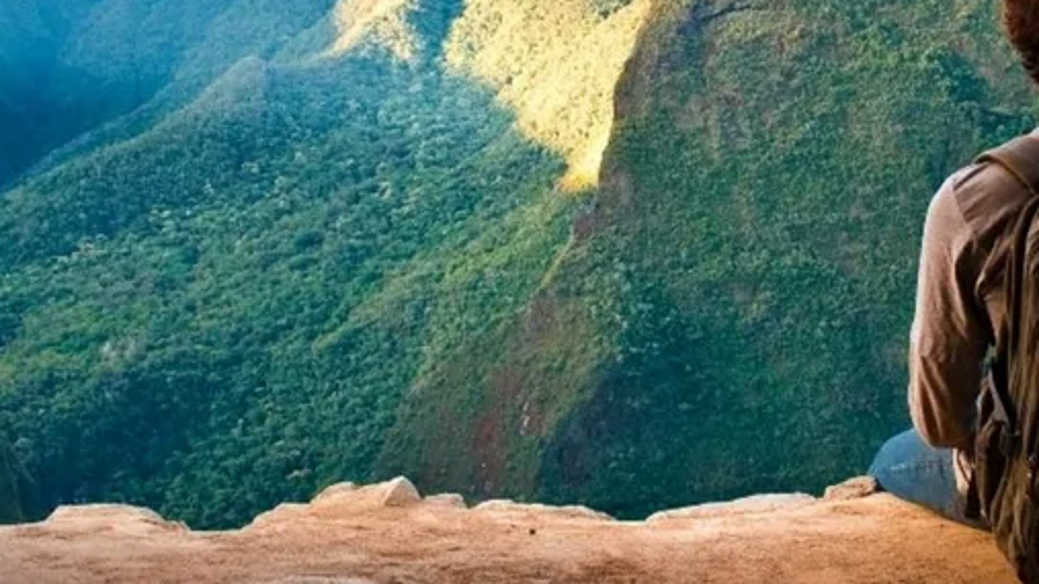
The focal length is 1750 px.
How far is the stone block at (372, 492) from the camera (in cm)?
443.0
